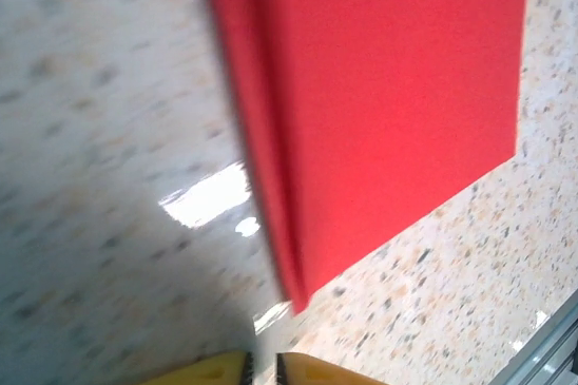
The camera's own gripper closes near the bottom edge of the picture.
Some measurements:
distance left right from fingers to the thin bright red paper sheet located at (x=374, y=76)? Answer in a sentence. The left-right offset of the thin bright red paper sheet located at (x=374, y=76) with respect to the end effector is 2.3 centimetres right.
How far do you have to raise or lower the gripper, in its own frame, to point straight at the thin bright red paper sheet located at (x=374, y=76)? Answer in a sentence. The gripper's vertical error to the thin bright red paper sheet located at (x=374, y=76), expressed in its own frame, is 6.1 centimetres up.
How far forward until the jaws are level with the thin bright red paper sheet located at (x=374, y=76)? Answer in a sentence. The remaining forward travel before the fingers are even with the thin bright red paper sheet located at (x=374, y=76) is 2.5 centimetres.
